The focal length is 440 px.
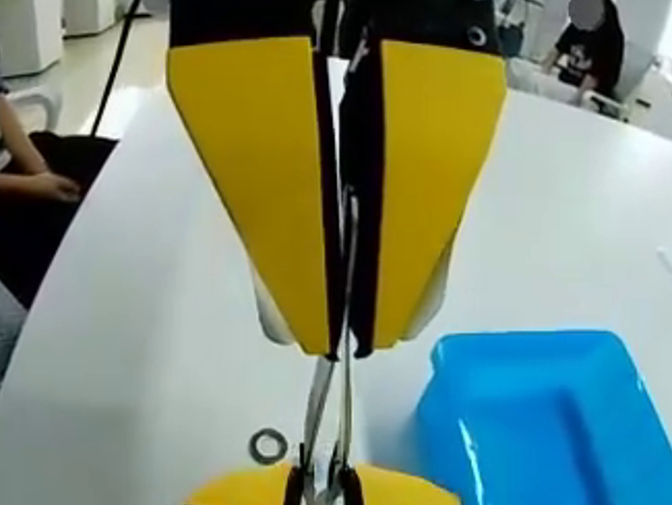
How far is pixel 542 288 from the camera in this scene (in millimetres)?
311

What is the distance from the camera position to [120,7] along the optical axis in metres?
3.563

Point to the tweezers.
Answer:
[325, 417]

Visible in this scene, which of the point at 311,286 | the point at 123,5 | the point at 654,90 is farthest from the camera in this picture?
the point at 123,5

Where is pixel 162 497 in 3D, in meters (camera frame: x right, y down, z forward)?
(-0.078, 0.109, 0.163)

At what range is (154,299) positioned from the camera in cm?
25.0

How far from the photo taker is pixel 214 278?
271 millimetres

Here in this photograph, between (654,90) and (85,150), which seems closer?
(85,150)

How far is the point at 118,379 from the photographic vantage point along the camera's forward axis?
0.204 m

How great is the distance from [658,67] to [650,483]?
12.148 ft

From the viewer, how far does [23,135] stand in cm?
63.1

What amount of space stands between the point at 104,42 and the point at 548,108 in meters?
3.775

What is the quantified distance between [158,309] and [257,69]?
219 mm

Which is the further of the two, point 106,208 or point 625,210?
point 625,210

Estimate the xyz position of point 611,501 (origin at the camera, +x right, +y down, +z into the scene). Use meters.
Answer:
(0.152, 0.134, 0.176)

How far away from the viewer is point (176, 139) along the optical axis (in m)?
0.401

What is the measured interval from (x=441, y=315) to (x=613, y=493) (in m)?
0.157

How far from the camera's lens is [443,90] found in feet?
0.197
